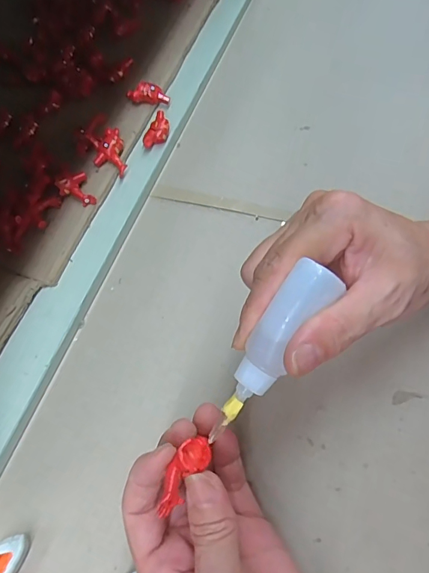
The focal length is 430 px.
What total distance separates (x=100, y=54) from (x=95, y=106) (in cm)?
6.6

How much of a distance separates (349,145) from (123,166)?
1.340 feet

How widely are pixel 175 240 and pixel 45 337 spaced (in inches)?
4.83

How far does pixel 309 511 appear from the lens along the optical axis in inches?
9.81

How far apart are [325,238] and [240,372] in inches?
2.79

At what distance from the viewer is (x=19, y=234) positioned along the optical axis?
1.096 feet

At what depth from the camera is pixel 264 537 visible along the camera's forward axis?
0.212 meters

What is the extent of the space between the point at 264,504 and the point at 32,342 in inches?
7.44

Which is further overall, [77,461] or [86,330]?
[86,330]

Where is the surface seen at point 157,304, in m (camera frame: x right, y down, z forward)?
(-0.043, 0.013, 0.323)

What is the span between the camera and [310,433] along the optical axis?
267 mm

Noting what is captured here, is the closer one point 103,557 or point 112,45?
point 103,557

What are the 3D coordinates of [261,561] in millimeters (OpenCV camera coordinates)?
(22, 130, 204)

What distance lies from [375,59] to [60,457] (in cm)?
59.4

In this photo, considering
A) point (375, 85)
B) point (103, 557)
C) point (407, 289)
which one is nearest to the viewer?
point (407, 289)

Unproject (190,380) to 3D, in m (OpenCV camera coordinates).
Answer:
(-0.017, 0.064, 0.291)

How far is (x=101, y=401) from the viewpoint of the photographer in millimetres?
292

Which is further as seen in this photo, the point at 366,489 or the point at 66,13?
the point at 66,13

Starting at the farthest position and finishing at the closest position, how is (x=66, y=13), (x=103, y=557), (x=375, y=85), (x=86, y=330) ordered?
(x=375, y=85)
(x=66, y=13)
(x=86, y=330)
(x=103, y=557)

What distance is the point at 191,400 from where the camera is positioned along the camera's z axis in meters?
0.284

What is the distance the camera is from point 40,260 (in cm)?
33.2

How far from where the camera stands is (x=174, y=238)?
1.141ft

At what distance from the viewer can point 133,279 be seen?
0.335 m
